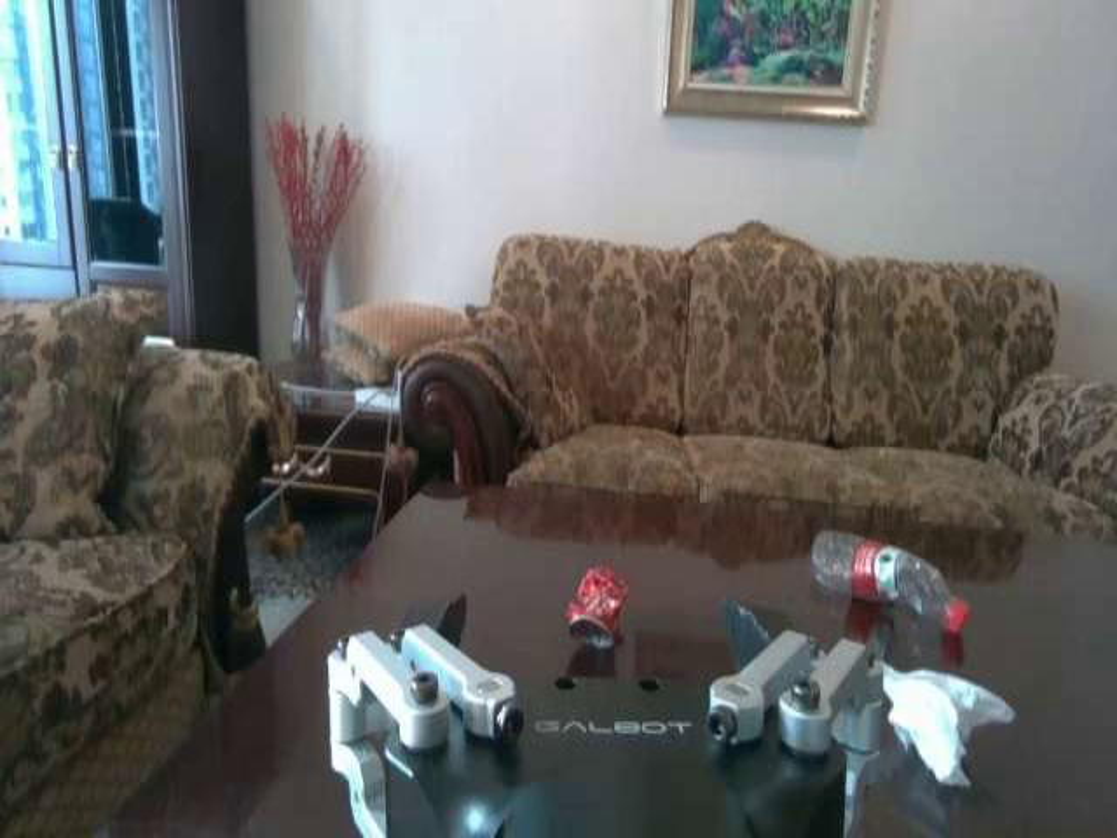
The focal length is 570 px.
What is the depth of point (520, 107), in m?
2.420
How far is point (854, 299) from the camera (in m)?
2.085
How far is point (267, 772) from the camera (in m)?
0.426
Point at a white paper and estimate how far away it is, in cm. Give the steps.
Position in the image: (943, 716)
Edge pixels: (911, 748), (958, 678)
Size in pixels = √((958 - 911)² + (748 - 678)²) = 84 px
Actual size ≈ 7.5 cm
Depth = focal length · actual size / size in pixels = 570 · 7.5 / 84 = 50.9 cm
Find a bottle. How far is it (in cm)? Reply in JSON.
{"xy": [882, 573], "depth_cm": 77.5}
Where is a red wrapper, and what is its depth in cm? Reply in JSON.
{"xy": [599, 599], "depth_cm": 66.3}
